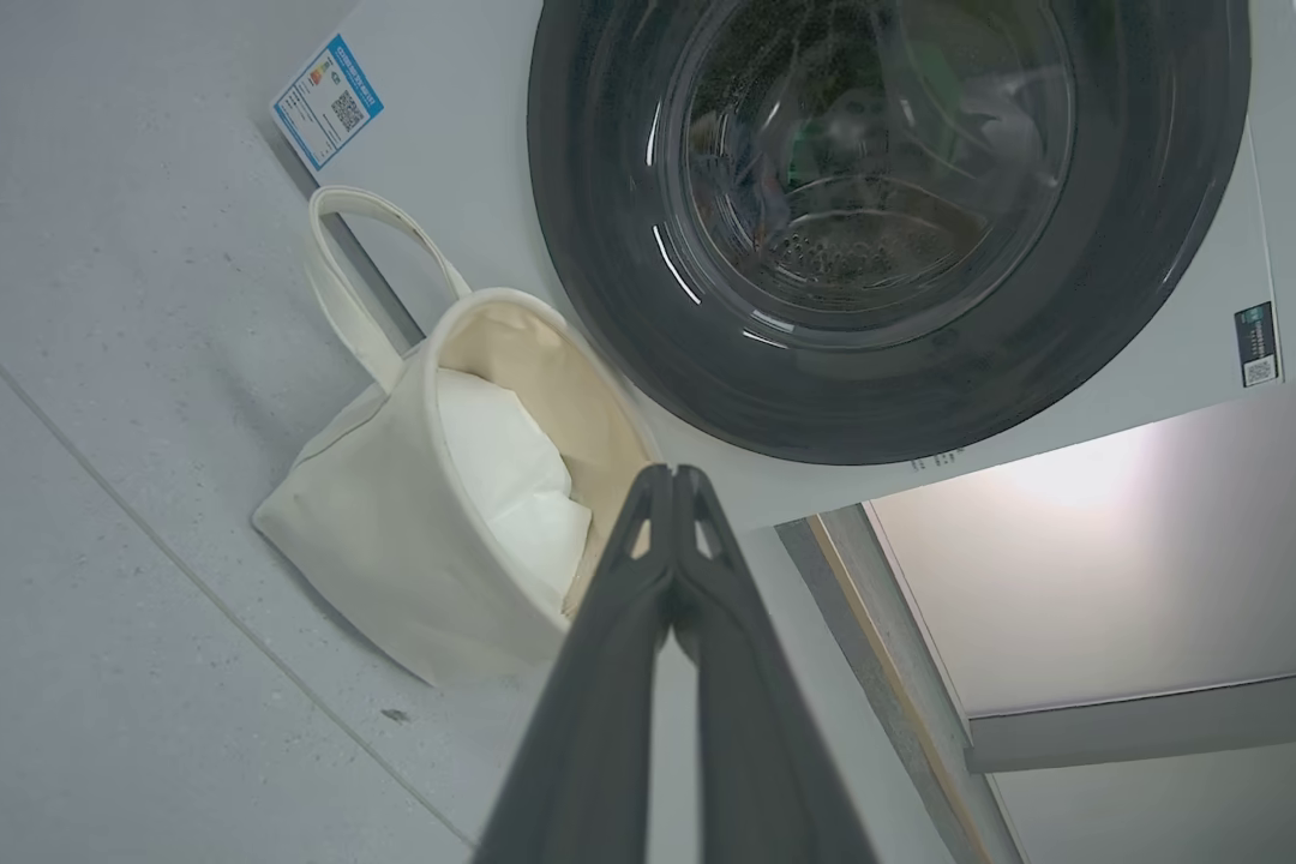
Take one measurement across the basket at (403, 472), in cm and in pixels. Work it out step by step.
Actual size ~ 28.2 cm
Edge pixels: (323, 596), (520, 292)
Size in the image = sqrt((520 - 323)**2 + (596 - 292)**2) = 362 px
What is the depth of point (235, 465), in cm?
46.0
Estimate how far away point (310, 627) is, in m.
0.470
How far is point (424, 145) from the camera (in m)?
0.527
